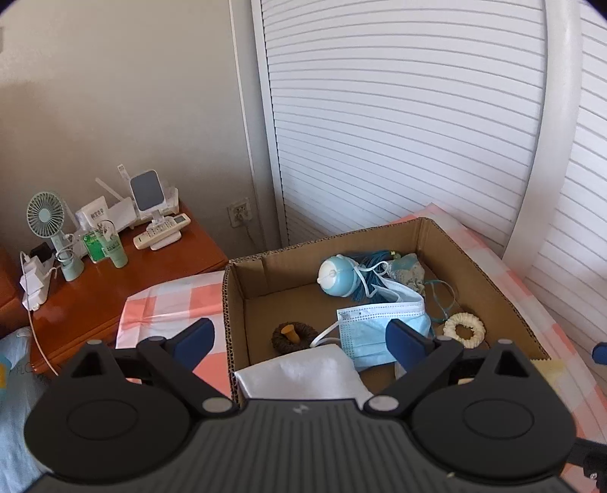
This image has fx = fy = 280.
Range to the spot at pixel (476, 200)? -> The depth at the spot at pixel (476, 200) is 39.9 cm.
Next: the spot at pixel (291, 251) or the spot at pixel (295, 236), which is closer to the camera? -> Comparing the spot at pixel (291, 251) with the spot at pixel (295, 236), the nearer to the camera is the spot at pixel (291, 251).
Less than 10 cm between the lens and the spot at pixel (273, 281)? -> no
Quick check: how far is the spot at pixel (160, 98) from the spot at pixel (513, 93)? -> The spot at pixel (513, 93) lies at a distance from the spot at pixel (160, 98) of about 76.7 cm.
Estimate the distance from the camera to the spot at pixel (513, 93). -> The spot at pixel (513, 93) is at a depth of 25.0 cm.
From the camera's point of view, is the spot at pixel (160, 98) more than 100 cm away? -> no
